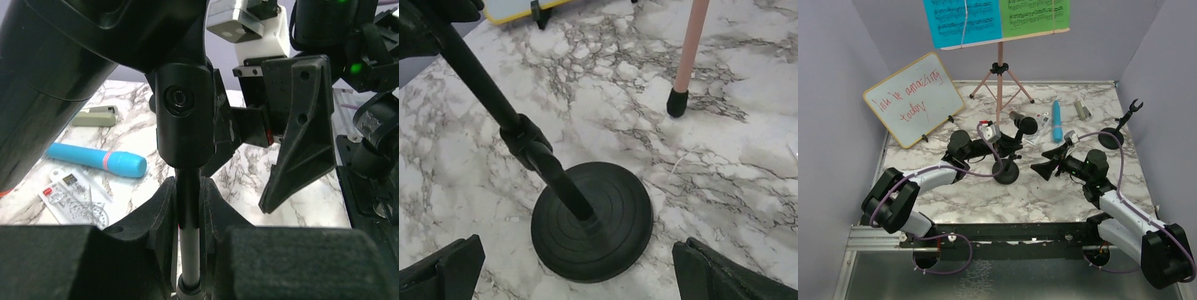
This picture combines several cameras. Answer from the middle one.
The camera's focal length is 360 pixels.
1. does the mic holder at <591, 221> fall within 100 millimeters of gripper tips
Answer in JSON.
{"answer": false}
